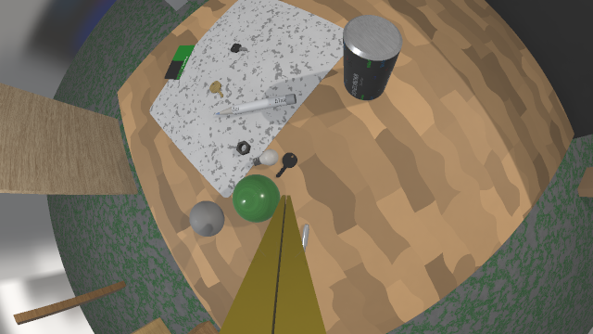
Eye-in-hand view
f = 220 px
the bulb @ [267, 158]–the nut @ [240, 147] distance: 2.4in
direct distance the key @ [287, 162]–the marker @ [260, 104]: 3.9in
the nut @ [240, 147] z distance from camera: 13.3in
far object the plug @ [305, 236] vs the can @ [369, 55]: the plug
